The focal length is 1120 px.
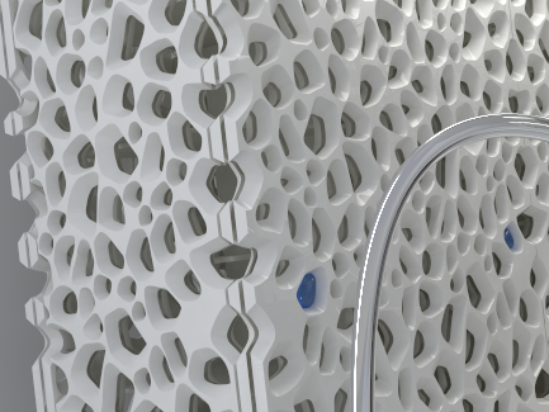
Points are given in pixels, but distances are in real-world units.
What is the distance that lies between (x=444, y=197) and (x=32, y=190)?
5.60 feet

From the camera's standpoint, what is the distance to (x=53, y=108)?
4.45m

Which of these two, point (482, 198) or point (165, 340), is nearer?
point (165, 340)

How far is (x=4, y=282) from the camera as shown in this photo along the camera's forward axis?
18.8 ft

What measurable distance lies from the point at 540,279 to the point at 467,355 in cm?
71

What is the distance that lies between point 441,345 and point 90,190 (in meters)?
1.56

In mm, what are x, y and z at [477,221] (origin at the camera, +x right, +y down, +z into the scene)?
(877, 68, 4953)

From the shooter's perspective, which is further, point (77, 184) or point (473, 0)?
point (473, 0)

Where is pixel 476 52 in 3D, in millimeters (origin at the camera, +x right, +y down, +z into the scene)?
(894, -681, 5124)

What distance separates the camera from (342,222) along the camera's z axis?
4320mm

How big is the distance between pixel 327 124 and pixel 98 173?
0.88 m

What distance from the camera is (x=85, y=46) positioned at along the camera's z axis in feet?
14.0

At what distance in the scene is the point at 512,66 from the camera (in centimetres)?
555

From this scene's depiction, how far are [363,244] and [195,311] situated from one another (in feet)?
2.40

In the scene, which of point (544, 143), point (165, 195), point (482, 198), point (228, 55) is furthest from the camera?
point (544, 143)

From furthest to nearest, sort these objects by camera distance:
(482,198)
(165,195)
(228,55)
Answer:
(482,198), (165,195), (228,55)

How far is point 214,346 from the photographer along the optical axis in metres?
3.90

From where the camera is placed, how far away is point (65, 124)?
15.5 feet

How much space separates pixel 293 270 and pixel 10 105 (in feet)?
8.24

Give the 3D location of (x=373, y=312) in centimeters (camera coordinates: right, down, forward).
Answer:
(24, 26, 276)

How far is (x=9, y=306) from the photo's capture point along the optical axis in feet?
18.8

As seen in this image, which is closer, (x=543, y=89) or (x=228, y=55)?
(x=228, y=55)

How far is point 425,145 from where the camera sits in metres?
2.82
